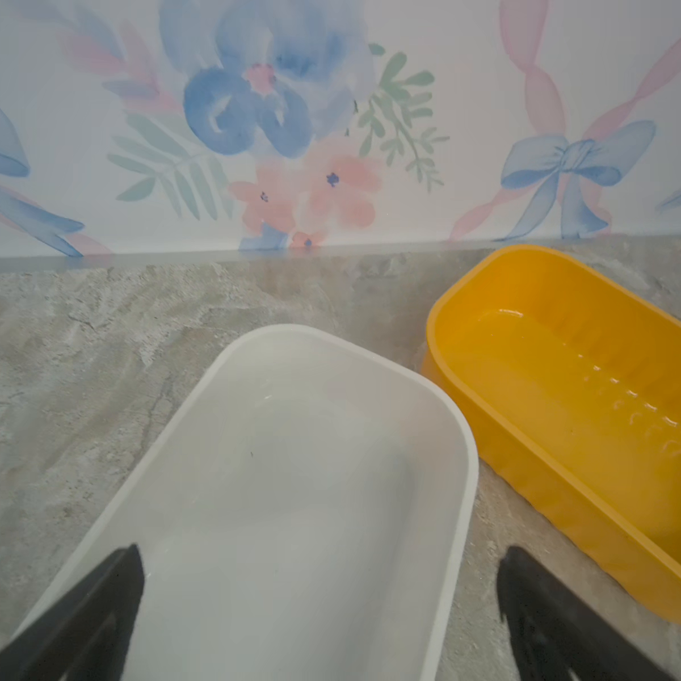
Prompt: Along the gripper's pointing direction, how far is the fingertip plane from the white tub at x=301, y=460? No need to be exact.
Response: 14cm

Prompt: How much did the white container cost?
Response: Can't tell from the photo

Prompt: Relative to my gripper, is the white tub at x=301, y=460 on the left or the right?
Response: left

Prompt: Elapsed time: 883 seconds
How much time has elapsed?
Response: 883 seconds have elapsed.

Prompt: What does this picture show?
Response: Two empty plastic containers, one white and one yellow, sit on a grey stone-patterned surface in front of a white backdrop with painted flowers and bows, with dark gripper fingers at the bottom.

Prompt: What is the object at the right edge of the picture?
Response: A yellow plastic container

